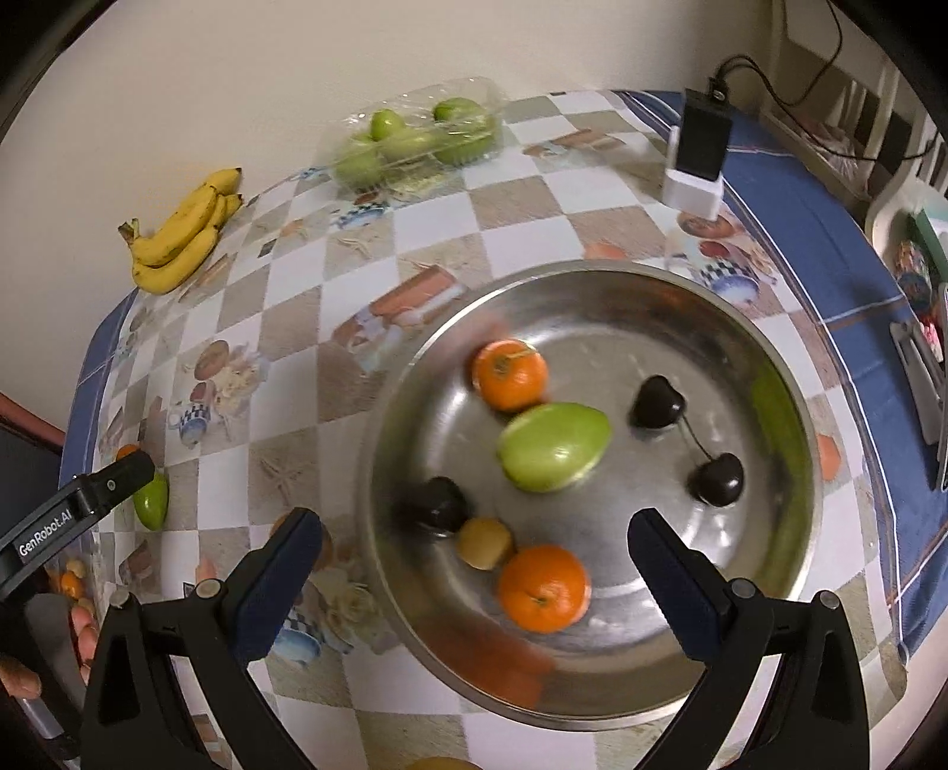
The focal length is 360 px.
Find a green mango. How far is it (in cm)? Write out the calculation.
Location: (554, 446)
Endpoints: (503, 470), (607, 418)
Apparent size = √((607 − 503)² + (470 − 418)²) = 116 px
Actual size ≈ 5.4 cm
Distance from the camera = focal length × actual size ÷ apparent size = 360 × 5.4 ÷ 116 = 16.8 cm
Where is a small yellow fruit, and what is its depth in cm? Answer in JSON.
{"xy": [483, 542], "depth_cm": 15.8}
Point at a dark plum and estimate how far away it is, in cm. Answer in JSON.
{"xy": [438, 504], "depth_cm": 16.7}
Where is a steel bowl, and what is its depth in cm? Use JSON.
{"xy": [764, 361], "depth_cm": 14.6}
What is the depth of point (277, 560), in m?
0.076
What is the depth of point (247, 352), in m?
0.265
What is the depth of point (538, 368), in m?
0.178
